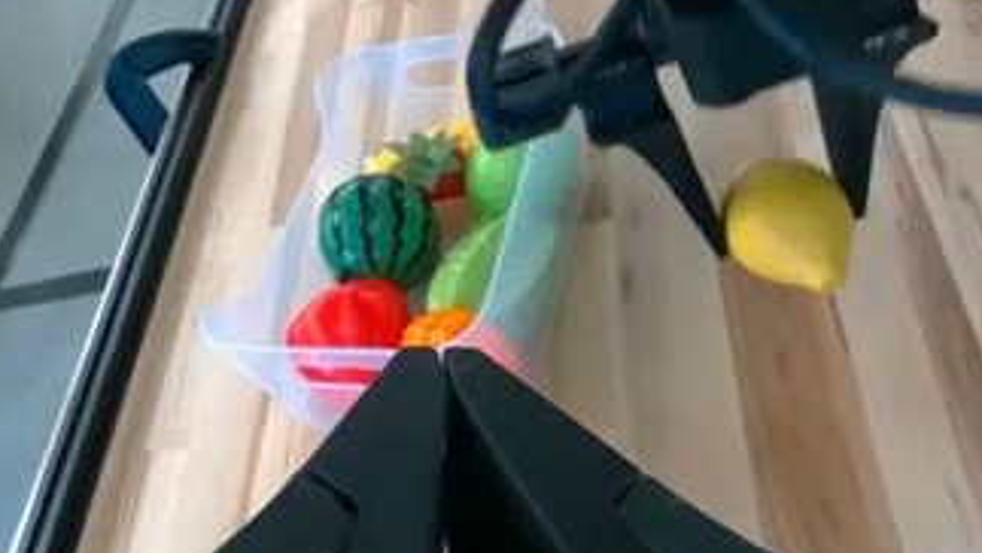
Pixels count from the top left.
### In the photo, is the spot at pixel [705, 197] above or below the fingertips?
above

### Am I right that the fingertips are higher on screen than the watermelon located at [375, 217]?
no

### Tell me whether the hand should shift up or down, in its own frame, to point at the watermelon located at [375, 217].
down

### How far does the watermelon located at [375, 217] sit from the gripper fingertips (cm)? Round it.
34 centimetres

